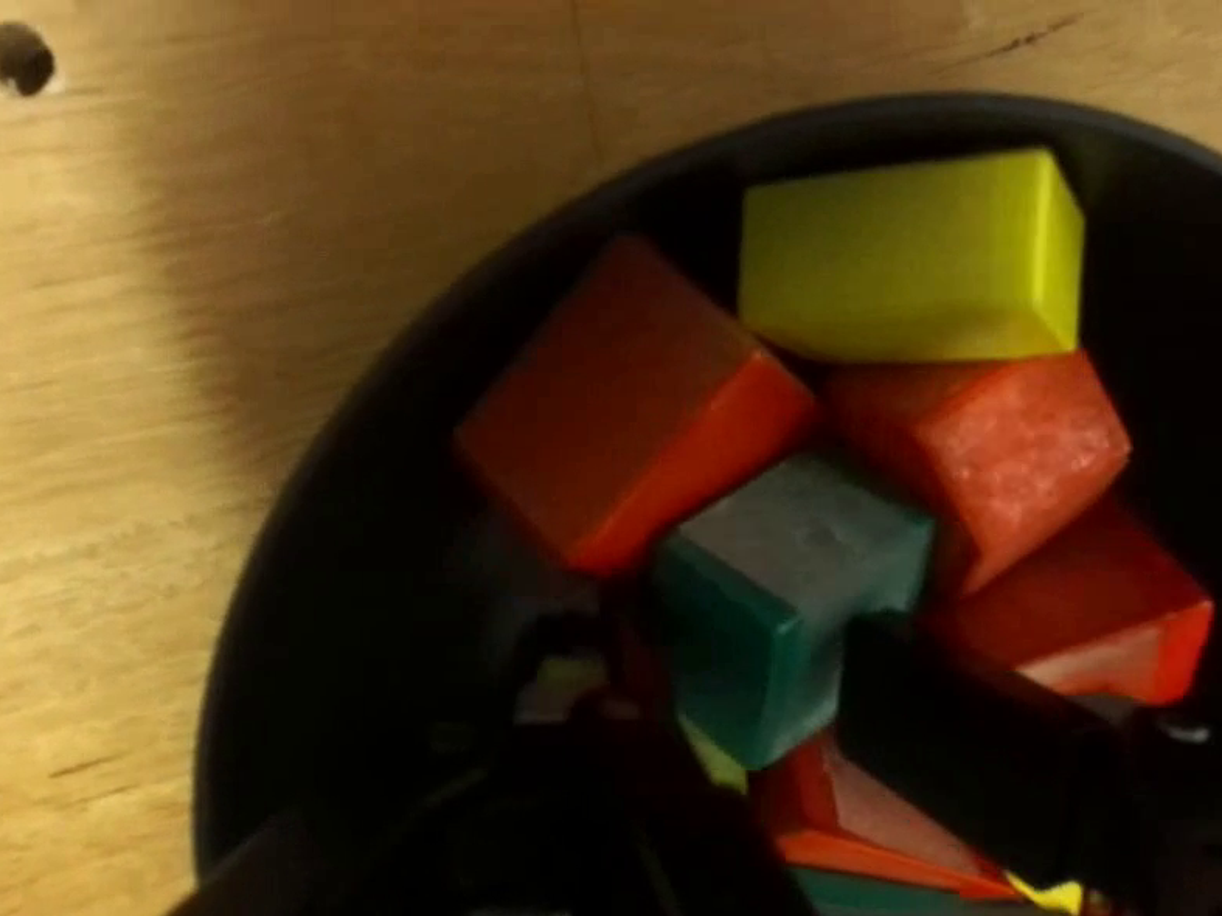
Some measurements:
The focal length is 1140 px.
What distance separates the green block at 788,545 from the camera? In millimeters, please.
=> 147 mm
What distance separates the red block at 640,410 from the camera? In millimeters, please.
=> 146 mm
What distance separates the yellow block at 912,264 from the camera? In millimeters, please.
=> 133 mm
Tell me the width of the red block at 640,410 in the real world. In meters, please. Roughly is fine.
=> 0.04 m
